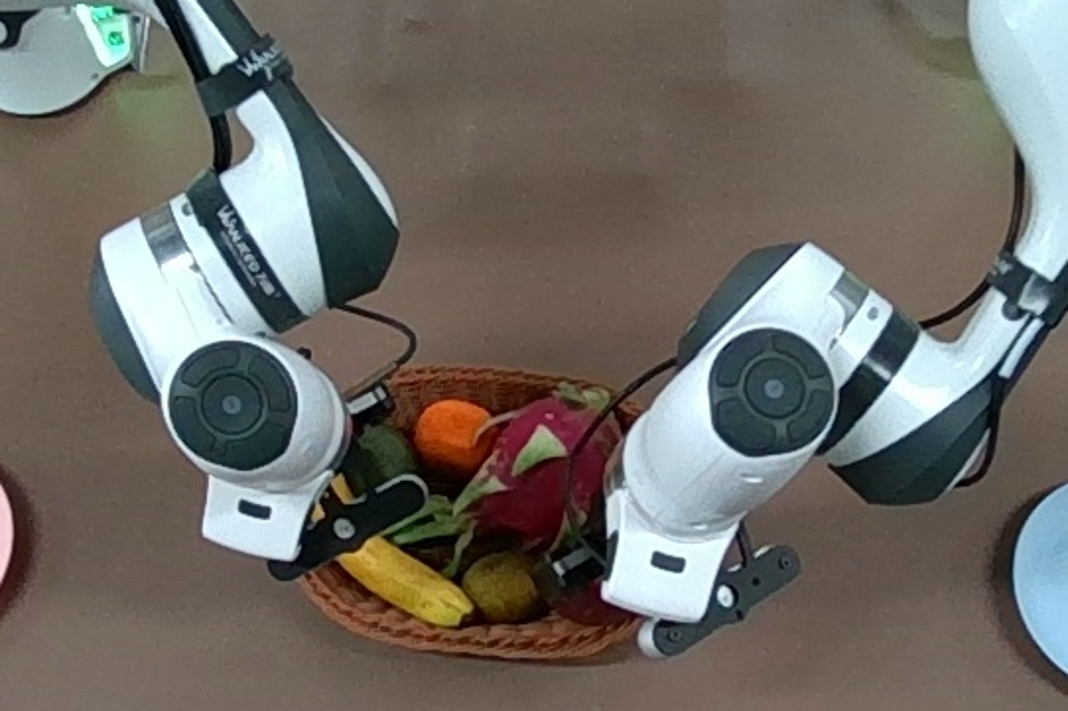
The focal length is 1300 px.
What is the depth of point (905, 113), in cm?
128.1
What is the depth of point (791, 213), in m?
1.242
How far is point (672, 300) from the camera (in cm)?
121.1
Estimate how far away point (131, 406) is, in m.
1.179
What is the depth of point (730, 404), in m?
0.671
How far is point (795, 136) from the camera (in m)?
1.276
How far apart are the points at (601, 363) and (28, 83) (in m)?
0.618
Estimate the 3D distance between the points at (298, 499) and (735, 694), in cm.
42.6
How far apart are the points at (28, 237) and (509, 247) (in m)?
0.460
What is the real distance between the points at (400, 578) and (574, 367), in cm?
26.6
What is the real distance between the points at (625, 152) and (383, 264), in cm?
57.1
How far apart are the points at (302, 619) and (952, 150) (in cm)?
76.5
